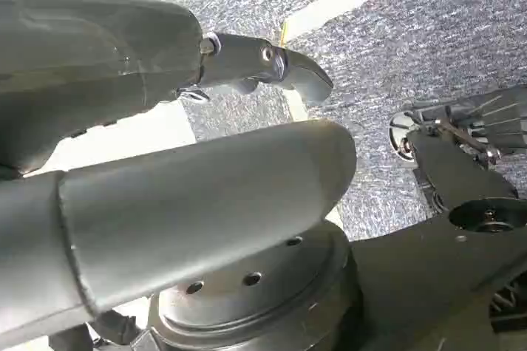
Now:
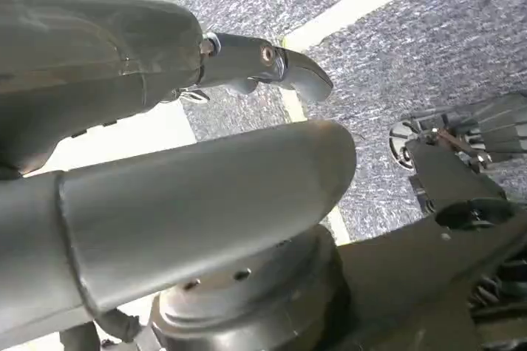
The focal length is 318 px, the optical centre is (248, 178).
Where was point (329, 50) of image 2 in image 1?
[331, 34]
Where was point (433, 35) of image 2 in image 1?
[442, 23]
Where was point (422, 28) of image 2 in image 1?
[431, 14]
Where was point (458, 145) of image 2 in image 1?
[462, 138]
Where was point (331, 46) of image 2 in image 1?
[334, 30]
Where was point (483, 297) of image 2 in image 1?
[499, 302]
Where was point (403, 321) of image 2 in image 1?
[423, 332]
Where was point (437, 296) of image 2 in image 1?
[459, 305]
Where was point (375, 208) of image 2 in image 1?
[370, 198]
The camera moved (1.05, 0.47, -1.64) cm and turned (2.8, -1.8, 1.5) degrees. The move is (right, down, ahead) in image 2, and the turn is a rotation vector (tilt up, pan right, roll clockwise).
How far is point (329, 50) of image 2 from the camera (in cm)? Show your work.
Match in image 1: (331, 34)
Lens distortion: small
Corrected for the turn = (331, 34) rotated by (-2.8, 1.8, -1.5) degrees = (336, 49)
Disparity in x = 336 - 329 = 7 px, too small to triangulate
Depth ≈ 60.8 cm
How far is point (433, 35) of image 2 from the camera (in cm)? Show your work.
Match in image 1: (442, 23)
Lens distortion: small
Corrected for the turn = (442, 23) rotated by (-2.8, 1.8, -1.5) degrees = (447, 34)
Disparity in x = 447 - 433 = 14 px
Pixels from centre = 447 - 248 = 199 px
Depth = (focal length × move right - pixels from centre × move ahead) / disparity = (318 × 1.05 - 199 × (-1.64)) / 14 = (333.9 - (-326.36)) / 14 = 660.26 / 14 = 47.2 cm
